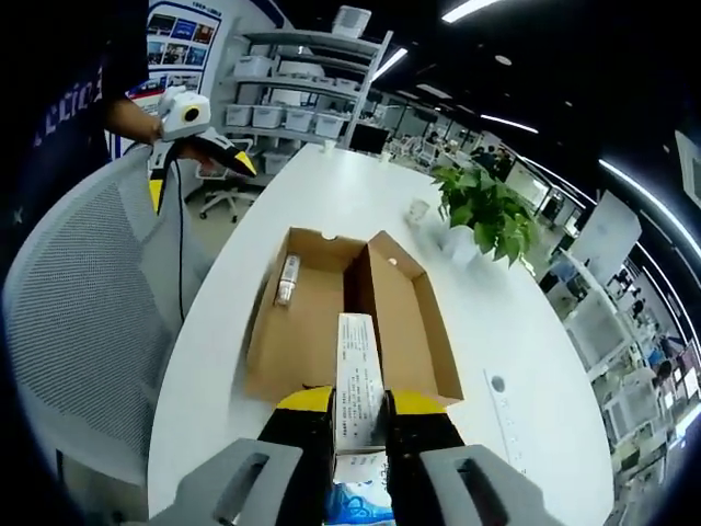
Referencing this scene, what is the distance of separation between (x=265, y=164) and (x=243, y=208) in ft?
2.10

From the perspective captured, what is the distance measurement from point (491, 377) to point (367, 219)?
0.57 meters

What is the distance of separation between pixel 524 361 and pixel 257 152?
2.69 m

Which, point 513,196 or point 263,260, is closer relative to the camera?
point 263,260

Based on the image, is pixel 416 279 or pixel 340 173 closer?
pixel 416 279

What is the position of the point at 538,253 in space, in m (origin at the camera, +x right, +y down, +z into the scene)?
(3.788, -0.584, 3.882)

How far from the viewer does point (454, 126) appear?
5.15 meters

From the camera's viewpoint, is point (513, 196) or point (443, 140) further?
point (443, 140)

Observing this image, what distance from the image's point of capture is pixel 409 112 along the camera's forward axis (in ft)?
16.78

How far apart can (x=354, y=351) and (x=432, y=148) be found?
6436 millimetres

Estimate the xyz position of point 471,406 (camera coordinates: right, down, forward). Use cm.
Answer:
(19.9, 22.7, 34.1)

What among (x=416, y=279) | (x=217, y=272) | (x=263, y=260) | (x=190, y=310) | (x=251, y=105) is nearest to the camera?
(x=190, y=310)

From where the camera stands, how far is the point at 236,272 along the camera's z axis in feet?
1.32

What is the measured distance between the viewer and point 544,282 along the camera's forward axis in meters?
2.98

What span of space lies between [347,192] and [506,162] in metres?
6.01

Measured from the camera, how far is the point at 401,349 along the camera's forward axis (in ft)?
1.04

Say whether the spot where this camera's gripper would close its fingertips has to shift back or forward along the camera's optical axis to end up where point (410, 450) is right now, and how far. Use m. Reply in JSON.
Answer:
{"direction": "back", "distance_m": 0.069}

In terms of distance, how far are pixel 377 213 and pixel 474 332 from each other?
509 mm

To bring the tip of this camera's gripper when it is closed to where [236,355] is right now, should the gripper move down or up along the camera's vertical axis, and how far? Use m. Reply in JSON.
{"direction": "down", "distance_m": 0.054}

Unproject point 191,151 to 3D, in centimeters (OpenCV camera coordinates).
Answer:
(-28.3, -21.5, 26.1)

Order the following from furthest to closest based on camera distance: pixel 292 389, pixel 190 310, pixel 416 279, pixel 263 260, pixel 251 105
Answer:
pixel 251 105 → pixel 416 279 → pixel 263 260 → pixel 190 310 → pixel 292 389

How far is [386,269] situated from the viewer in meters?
0.44

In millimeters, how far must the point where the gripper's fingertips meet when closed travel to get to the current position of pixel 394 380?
151

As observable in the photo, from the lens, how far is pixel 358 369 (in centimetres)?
13.0

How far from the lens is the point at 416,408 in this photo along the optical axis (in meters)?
0.09

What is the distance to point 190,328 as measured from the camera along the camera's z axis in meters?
0.29

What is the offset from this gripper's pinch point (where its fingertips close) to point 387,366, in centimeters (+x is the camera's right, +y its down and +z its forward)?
(2.0, 4.8, 13.7)
